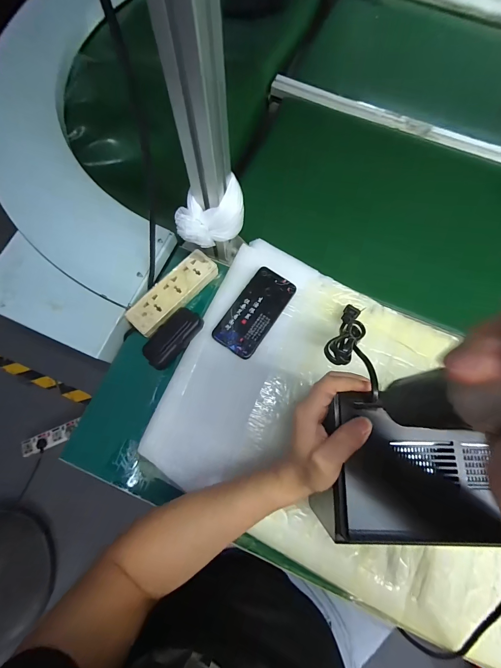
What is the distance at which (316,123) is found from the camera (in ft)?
2.26

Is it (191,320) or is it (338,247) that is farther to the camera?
(338,247)

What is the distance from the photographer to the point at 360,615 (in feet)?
1.69

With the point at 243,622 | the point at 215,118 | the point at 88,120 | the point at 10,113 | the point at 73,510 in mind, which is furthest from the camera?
the point at 73,510

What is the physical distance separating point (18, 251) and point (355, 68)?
0.91 m

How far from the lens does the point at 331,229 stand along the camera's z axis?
30.27 inches

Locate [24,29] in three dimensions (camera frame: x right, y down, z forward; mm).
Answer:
(-467, -630, 622)

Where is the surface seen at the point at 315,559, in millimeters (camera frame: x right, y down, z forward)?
(91, 316, 422)

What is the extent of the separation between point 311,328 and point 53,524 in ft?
4.66

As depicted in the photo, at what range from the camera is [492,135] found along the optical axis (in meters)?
0.77

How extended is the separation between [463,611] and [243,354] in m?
0.47

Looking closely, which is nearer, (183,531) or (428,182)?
(183,531)

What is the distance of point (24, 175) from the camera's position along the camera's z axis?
0.60 m

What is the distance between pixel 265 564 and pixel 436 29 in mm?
1207

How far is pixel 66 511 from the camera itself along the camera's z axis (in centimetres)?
126.1

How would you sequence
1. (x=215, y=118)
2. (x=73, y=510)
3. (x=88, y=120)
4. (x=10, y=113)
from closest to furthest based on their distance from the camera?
1. (x=215, y=118)
2. (x=10, y=113)
3. (x=88, y=120)
4. (x=73, y=510)

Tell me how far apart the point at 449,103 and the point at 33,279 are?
1052 millimetres

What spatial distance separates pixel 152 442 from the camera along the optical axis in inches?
17.98

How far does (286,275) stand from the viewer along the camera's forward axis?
532 mm

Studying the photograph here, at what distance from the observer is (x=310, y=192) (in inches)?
29.21

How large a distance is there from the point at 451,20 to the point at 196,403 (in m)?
1.08

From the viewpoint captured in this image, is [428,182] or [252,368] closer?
[252,368]

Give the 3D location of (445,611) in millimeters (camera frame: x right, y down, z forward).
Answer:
(266, 380, 411)
